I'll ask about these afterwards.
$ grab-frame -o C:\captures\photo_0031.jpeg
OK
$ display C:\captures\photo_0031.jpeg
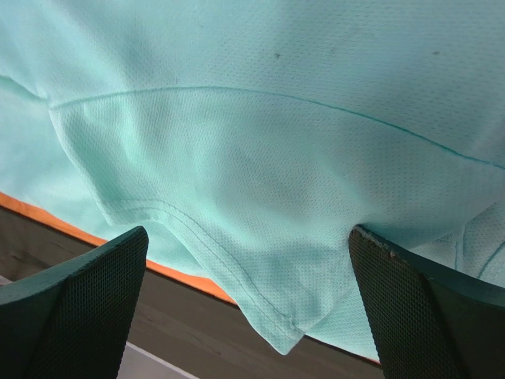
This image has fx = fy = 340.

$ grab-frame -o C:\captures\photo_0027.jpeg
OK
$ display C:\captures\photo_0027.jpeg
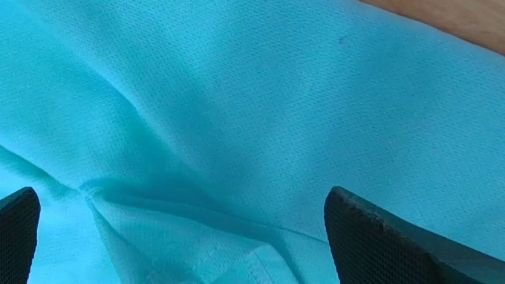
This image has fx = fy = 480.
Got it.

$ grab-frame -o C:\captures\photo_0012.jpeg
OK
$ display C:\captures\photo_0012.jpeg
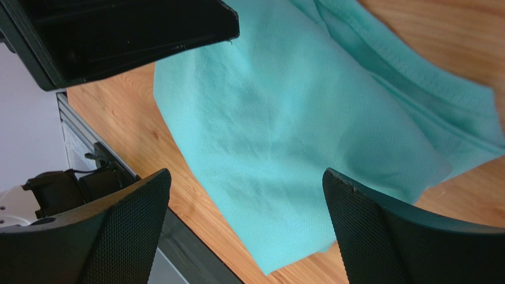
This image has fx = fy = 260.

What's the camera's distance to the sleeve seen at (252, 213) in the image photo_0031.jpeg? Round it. The camera is 16 centimeters from the sleeve seen at (252, 213) in the image photo_0031.jpeg.
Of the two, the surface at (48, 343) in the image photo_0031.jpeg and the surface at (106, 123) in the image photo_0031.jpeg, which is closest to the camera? That's the surface at (48, 343) in the image photo_0031.jpeg.
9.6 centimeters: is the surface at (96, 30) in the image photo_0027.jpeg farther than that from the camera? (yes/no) Yes.
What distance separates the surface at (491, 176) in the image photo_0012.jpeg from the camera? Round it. It's 15 centimeters away.
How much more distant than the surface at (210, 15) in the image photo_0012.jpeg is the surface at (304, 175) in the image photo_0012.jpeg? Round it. Around 8 centimeters deeper.
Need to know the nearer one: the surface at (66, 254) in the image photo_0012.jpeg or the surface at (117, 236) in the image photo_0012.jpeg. Closer: the surface at (66, 254) in the image photo_0012.jpeg
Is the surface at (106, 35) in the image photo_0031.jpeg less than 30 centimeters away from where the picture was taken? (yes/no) Yes.
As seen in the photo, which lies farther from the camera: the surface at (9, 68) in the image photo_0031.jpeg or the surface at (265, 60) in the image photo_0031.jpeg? My answer is the surface at (9, 68) in the image photo_0031.jpeg.
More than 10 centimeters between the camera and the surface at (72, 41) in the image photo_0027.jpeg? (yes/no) Yes.
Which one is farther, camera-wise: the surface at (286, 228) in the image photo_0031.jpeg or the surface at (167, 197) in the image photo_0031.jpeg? the surface at (167, 197) in the image photo_0031.jpeg
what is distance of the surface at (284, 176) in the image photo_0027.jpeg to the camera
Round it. 21 centimeters or so.
